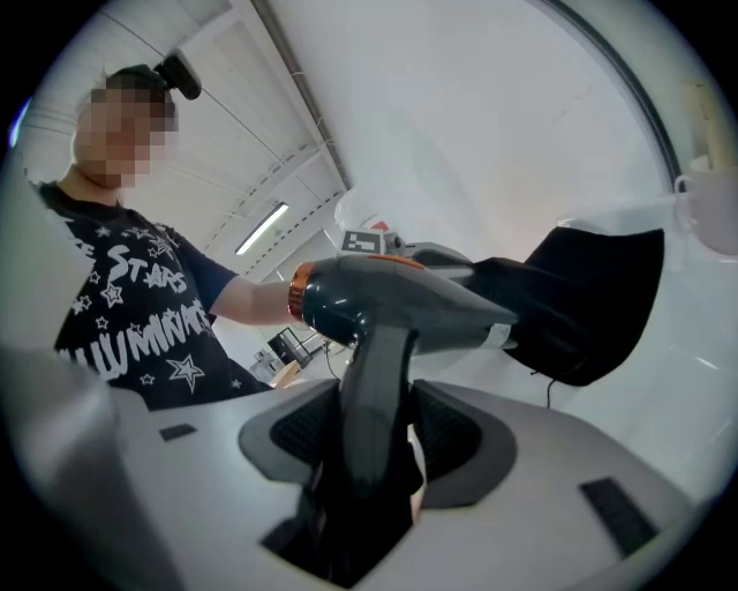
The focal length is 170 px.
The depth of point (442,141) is 480 mm.
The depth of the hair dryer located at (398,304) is 118 mm.
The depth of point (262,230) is 2341 mm.
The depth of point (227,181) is 1547 mm.
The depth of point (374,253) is 225 mm.
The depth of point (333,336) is 123 mm.
